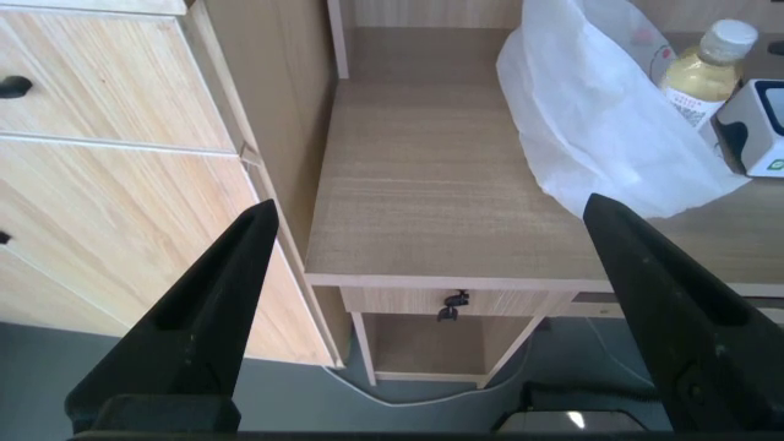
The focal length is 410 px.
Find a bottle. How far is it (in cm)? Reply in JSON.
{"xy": [701, 79], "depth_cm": 40.5}
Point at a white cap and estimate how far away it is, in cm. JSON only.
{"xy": [730, 37], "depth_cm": 37.7}
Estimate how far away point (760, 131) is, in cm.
49.4
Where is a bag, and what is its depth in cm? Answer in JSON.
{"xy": [614, 146], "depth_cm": 43.0}
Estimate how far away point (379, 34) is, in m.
0.682
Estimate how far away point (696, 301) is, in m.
0.090
